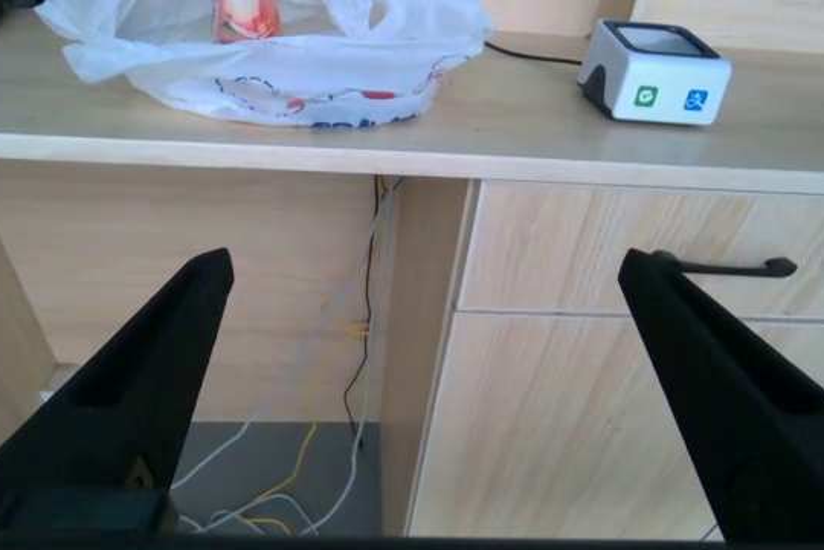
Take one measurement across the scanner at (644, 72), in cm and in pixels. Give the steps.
Physical span ≈ 13.2 cm
Opposite edges: (580, 67), (730, 80)
Span in pixels = √((730 - 580)² + (80 - 67)²) = 151 px
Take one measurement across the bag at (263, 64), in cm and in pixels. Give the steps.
Physical span ≈ 28.8 cm
Opposite edges: (69, 64), (460, 64)
Span in pixels = 460 - 69 = 391 px
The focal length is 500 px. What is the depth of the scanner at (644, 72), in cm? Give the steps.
Depth = focal length · physical span / span in pixels = 500 · 13.2 / 151 = 43.7 cm
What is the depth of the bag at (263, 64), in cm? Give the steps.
Depth = focal length · physical span / span in pixels = 500 · 28.8 / 391 = 36.8 cm
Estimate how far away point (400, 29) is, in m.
0.446
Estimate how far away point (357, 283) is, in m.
1.008
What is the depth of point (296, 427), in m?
1.246
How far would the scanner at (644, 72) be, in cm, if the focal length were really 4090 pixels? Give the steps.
Depth = focal length · physical span / span in pixels = 4090 · 13.2 / 151 = 357.5 cm
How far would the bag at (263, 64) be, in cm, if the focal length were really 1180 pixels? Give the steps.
Depth = focal length · physical span / span in pixels = 1180 · 28.8 / 391 = 86.9 cm
